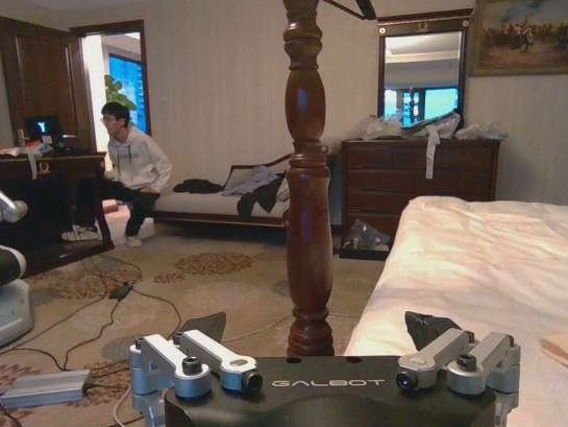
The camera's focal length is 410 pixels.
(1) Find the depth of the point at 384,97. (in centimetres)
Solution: About 360 cm.
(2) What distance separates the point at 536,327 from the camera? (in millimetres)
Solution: Roughly 571 mm.
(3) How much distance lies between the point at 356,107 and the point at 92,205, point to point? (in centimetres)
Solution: Just about 245 cm.
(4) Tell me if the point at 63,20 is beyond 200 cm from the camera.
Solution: yes
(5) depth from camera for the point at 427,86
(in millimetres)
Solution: 3488 mm.
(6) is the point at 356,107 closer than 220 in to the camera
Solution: yes
